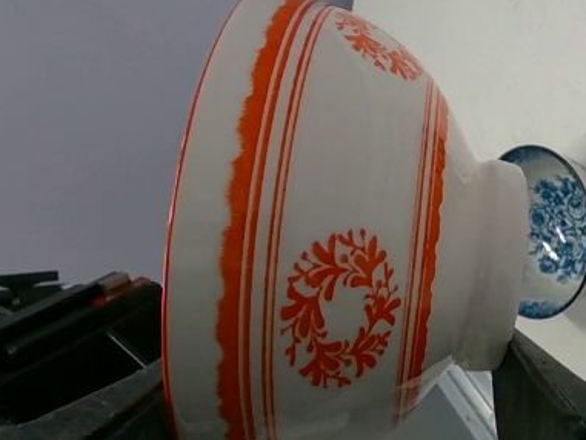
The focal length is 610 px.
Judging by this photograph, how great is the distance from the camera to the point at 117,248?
887mm

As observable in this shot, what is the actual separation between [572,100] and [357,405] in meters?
0.389

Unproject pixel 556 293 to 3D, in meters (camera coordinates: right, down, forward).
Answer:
(0.190, 0.053, 0.414)

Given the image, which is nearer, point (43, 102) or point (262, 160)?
point (262, 160)

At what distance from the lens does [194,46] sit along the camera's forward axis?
777 mm

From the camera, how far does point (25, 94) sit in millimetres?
746

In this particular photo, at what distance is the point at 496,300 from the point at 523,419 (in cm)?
2.3

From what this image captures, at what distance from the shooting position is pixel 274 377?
9.7 cm

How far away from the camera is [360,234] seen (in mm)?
97

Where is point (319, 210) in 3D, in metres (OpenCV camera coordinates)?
(0.004, -0.001, 0.095)

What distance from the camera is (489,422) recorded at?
1.743ft

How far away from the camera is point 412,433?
26.49 inches

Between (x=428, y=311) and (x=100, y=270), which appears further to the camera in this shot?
(x=100, y=270)

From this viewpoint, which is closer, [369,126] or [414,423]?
[369,126]

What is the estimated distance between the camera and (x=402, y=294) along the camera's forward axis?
0.331 feet

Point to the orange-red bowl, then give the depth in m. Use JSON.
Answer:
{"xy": [328, 248], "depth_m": 0.095}

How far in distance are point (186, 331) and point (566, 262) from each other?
38.9 cm

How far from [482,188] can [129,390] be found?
0.242 feet
